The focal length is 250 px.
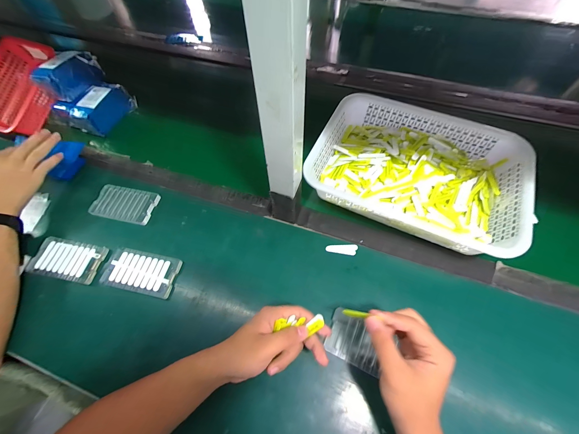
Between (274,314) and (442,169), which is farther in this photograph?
(442,169)

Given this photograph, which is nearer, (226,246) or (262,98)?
(262,98)

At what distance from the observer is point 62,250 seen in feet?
1.516

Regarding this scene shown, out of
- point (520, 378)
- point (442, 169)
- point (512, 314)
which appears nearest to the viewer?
point (520, 378)

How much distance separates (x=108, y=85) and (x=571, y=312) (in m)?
1.048

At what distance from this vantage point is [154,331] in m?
0.406

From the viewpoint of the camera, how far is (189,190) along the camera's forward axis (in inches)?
20.85

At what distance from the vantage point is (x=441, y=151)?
489mm

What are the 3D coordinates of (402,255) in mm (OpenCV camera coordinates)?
(201, 68, 447)

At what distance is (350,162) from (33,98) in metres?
0.728

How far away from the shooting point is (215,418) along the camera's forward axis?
13.38 inches

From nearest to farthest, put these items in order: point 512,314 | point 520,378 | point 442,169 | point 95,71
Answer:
point 520,378 < point 512,314 < point 442,169 < point 95,71

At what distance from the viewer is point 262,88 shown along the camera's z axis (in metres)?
0.249

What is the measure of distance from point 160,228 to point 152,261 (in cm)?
7.4

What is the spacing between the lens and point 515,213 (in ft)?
1.330

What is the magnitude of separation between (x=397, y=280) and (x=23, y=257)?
2.202 ft

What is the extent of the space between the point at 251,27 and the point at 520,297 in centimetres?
52.7

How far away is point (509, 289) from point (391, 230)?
7.85 inches

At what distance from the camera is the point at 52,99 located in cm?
62.4

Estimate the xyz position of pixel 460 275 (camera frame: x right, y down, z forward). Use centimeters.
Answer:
(28.3, 9.7, 41.7)

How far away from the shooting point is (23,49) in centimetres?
62.6

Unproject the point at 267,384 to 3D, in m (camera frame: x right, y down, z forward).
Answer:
(-0.032, 0.244, 0.366)

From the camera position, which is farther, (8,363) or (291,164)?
(8,363)
